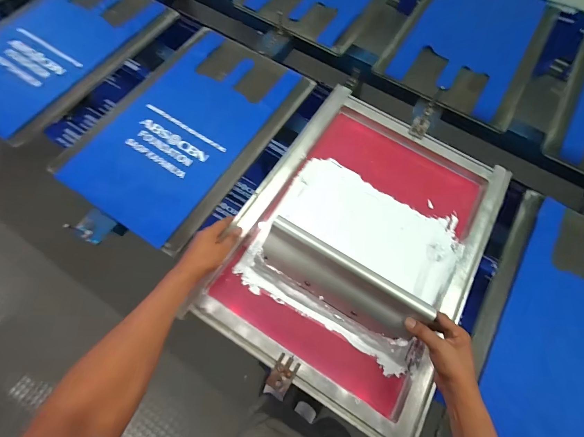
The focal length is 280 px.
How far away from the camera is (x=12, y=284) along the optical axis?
56.19 inches

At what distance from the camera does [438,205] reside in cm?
65.1

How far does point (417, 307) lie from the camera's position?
44.6cm

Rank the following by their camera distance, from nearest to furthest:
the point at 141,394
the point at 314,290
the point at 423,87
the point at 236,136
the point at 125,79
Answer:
1. the point at 141,394
2. the point at 314,290
3. the point at 236,136
4. the point at 423,87
5. the point at 125,79

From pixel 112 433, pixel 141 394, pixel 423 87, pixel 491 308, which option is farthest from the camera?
pixel 423 87

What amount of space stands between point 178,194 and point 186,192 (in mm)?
18

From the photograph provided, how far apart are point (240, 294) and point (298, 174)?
11.78 inches

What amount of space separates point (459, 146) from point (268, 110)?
0.654m

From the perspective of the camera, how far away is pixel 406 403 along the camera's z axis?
0.479 m

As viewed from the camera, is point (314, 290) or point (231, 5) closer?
point (314, 290)

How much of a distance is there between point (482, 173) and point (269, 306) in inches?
23.16

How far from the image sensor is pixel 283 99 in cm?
74.9

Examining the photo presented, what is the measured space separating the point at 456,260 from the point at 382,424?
34.6 cm

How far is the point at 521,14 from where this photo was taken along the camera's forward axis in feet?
3.018

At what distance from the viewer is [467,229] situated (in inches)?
24.33

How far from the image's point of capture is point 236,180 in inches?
26.45

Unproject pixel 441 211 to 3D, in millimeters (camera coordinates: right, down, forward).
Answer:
(348, -16, 646)

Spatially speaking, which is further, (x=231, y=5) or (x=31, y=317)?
(x=31, y=317)

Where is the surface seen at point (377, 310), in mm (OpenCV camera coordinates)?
(149, 162, 484)

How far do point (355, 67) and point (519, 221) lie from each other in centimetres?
65.5

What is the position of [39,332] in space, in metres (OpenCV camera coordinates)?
(-1.380, 0.622, 1.517)

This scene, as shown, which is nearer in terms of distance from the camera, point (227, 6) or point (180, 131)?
point (180, 131)

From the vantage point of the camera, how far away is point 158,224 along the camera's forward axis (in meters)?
0.622
